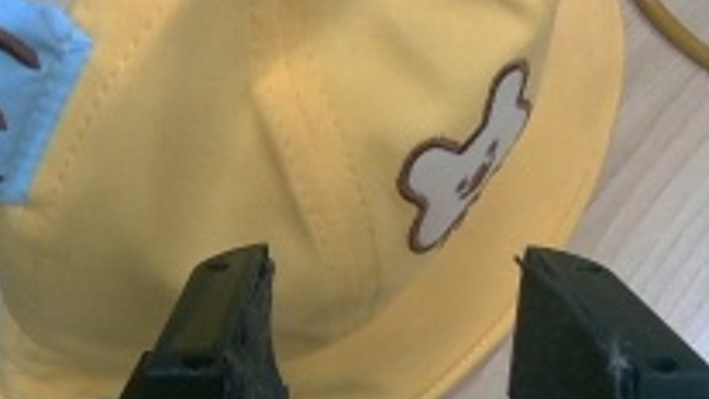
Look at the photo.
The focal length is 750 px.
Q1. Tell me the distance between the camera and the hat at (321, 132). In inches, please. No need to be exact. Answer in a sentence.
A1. I'd say 6in.

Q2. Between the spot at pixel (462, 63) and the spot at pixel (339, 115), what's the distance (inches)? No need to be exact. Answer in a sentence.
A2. I get 1in.

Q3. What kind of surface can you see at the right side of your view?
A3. It is a light surface with a wood-grain look.

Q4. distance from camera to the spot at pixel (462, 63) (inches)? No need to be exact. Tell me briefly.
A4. 6in.

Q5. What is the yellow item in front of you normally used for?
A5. Wearing on the head, such as for shade

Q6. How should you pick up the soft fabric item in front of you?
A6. Gently pinch its brim or a fold

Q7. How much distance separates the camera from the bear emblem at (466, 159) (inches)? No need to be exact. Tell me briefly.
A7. Roughly 7in.

